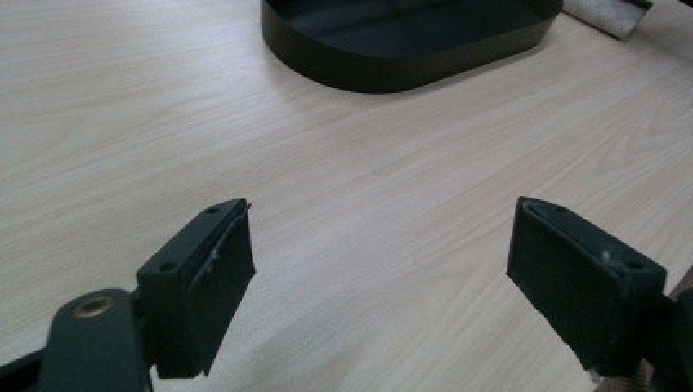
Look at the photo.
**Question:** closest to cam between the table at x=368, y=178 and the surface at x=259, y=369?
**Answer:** the surface at x=259, y=369

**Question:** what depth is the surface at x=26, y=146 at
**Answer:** around 17.8 centimetres

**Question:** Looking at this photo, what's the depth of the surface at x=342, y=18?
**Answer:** around 29.5 centimetres

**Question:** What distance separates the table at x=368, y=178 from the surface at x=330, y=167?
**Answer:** around 2.2 centimetres

